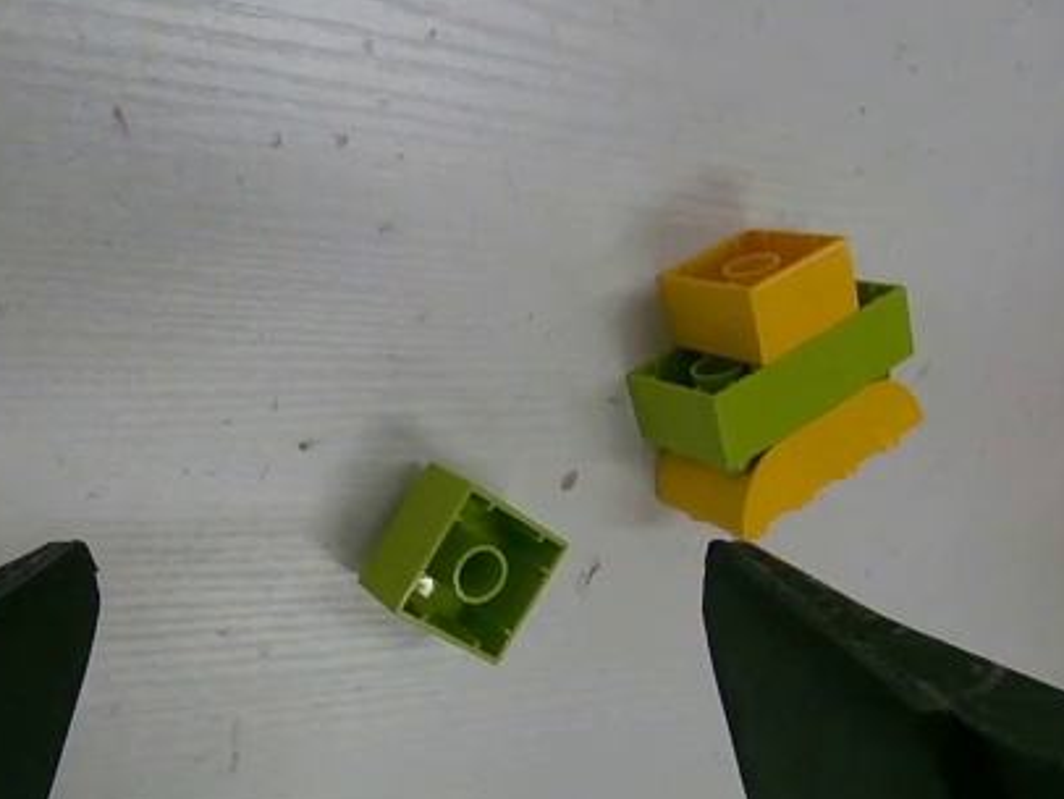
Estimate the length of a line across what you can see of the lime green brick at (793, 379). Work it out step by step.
Physical size ≈ 6.9 cm
Edge pixels: (644, 433), (911, 338)
Apparent size = √((911 - 644)² + (433 - 338)²) = 283 px
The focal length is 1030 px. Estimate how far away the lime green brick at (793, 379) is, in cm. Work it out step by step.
Depth = focal length × physical size / apparent size = 1030 × 6.9 / 283 = 25.1 cm
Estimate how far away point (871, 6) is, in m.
0.261
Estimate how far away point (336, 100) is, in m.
0.202
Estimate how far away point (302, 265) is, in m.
0.207
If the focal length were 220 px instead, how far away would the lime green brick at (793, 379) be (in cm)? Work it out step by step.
Depth = focal length × physical size / apparent size = 220 × 6.9 / 283 = 5.4 cm
